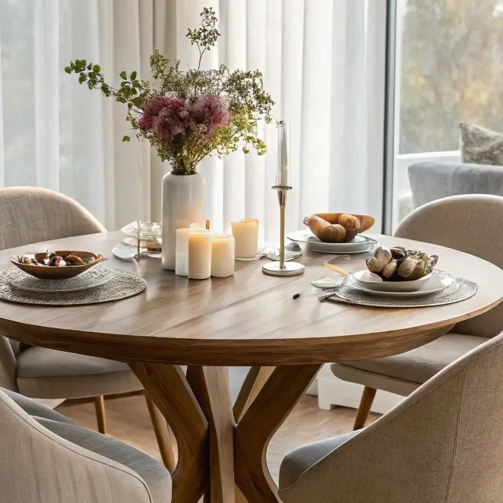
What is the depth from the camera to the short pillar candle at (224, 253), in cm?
275.2
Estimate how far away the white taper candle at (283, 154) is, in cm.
270.3
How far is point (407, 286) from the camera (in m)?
2.547
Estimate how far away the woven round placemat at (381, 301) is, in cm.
251.4
